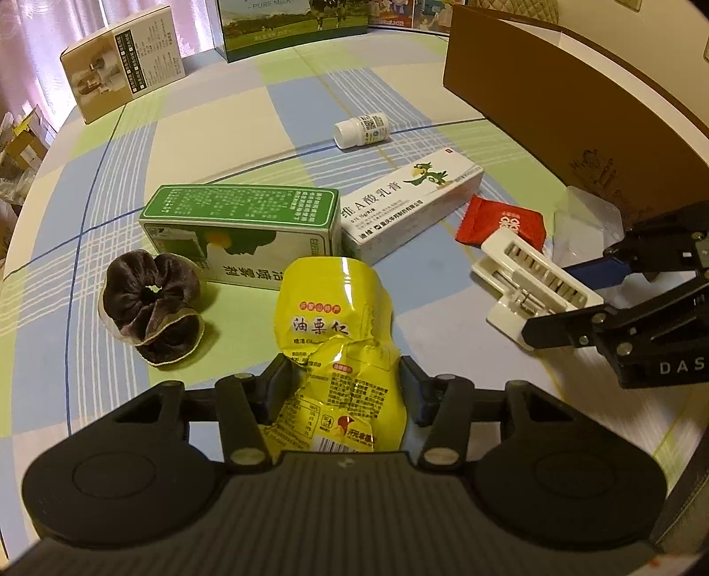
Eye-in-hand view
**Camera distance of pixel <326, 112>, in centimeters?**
Looks like 31.7 cm.

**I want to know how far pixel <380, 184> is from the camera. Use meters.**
Looks like 0.212 m.

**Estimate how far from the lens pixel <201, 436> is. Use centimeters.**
It's about 14.5 cm away.

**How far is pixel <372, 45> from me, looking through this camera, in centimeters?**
It's roughly 45.3 cm from the lens.

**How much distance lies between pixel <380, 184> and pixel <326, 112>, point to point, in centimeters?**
I'd say 16.1 cm.

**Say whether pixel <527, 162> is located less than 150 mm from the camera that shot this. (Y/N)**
N

